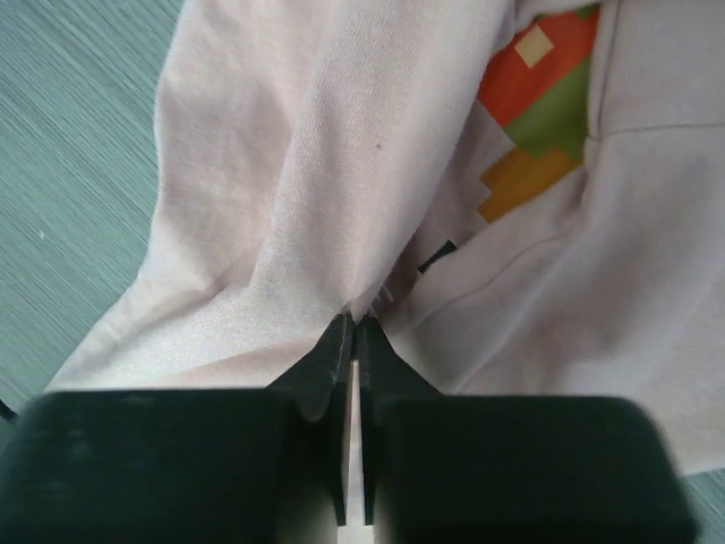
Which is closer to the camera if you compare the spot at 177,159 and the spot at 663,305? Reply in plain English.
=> Weighing the spot at 177,159 against the spot at 663,305 for camera distance, the nearer is the spot at 663,305.
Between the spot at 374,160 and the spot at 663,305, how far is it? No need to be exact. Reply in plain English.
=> The 3D distance between the spot at 663,305 and the spot at 374,160 comes to 86 millimetres.
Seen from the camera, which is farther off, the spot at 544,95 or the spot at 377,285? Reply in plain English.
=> In terms of distance to the camera, between the spot at 544,95 and the spot at 377,285 the larger belongs to the spot at 377,285.
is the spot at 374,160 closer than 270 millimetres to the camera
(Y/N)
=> Y.
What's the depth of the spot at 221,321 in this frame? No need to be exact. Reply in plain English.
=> Relative to the camera, the spot at 221,321 sits at a depth of 171 millimetres.
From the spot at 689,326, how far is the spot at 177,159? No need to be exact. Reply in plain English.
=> A straight line from the spot at 689,326 to the spot at 177,159 would be 162 millimetres long.
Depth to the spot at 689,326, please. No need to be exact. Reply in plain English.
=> From where the picture was taken, the spot at 689,326 is about 121 millimetres away.
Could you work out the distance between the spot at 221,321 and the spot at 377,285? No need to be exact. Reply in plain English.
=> The real-world distance between the spot at 221,321 and the spot at 377,285 is approximately 68 millimetres.
